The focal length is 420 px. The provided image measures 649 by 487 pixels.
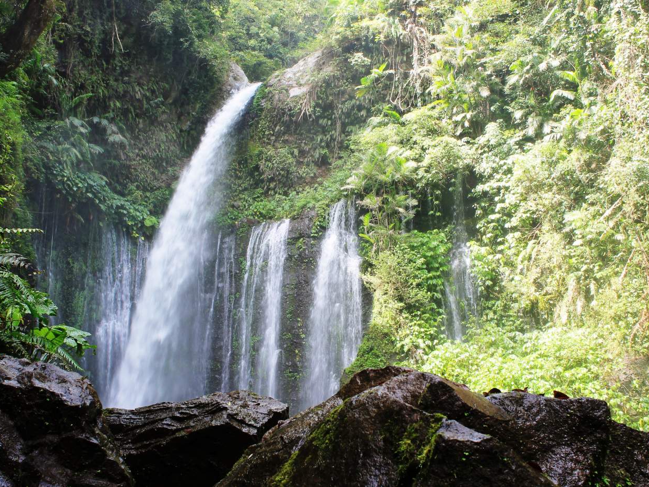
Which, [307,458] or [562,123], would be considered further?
[562,123]

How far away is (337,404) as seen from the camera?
3.22 m

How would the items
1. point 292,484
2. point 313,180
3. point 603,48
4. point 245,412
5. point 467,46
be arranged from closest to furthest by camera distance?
point 292,484
point 245,412
point 603,48
point 467,46
point 313,180

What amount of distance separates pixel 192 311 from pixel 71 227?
441cm

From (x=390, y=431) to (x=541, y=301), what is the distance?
761cm

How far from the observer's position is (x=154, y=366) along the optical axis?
12.6 metres

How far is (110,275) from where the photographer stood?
13290mm

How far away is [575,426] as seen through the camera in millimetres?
2578

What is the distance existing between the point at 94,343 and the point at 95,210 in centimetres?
408

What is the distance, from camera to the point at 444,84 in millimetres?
12060

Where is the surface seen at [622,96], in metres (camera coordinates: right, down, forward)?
(5.45, -2.69, 7.76)

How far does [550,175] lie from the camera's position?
29.0 feet

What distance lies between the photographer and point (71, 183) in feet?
39.5

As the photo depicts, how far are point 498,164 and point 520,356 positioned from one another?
458cm

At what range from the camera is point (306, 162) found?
49.8 ft

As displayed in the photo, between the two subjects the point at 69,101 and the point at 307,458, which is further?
the point at 69,101

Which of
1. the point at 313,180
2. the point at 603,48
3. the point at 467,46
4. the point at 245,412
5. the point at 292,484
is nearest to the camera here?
the point at 292,484

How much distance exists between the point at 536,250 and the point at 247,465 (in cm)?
790

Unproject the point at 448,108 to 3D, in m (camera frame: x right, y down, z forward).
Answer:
(3.57, -3.87, 12.13)

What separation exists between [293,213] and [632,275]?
8.69 meters

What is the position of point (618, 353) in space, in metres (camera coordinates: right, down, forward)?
(4.86, 1.82, 7.02)

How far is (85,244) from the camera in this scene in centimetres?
1290

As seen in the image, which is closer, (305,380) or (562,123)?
(562,123)
